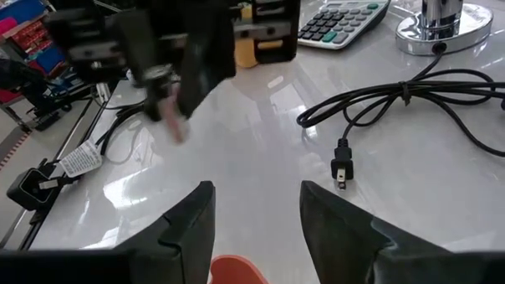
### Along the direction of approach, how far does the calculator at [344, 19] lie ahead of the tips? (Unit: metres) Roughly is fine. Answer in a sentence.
In the gripper's forward direction, the gap from the tips to the calculator at [344, 19] measures 0.40 meters.

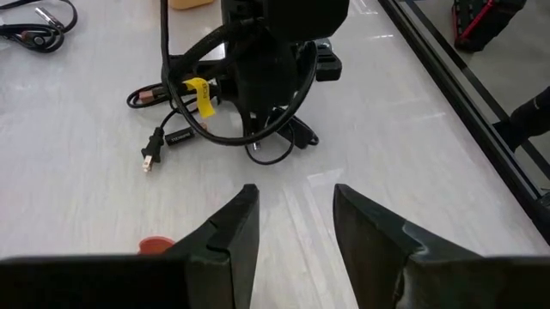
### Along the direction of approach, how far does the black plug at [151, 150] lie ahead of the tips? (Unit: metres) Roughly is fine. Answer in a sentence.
In the gripper's forward direction, the gap from the tips to the black plug at [151, 150] measures 0.20 meters.

